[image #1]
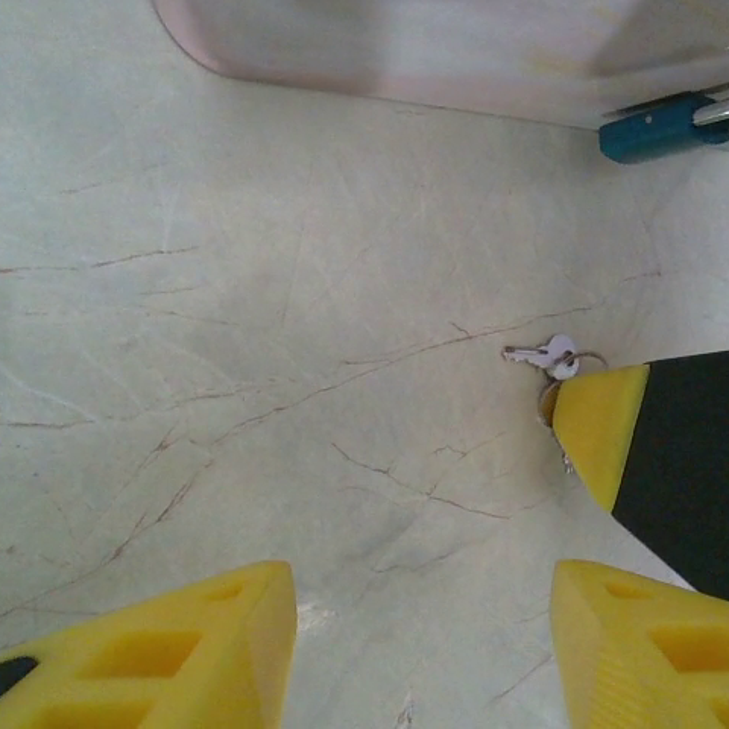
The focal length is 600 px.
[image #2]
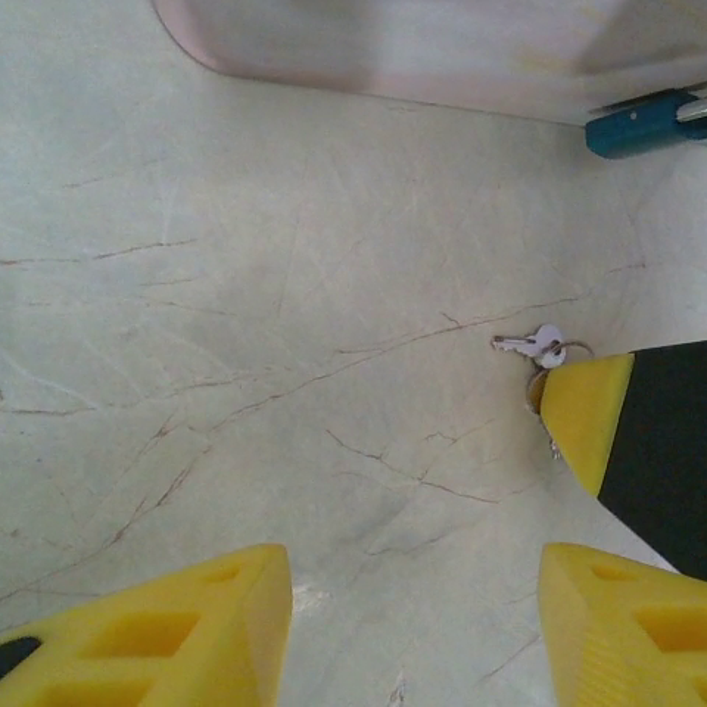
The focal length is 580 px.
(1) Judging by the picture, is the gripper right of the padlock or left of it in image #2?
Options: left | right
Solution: left
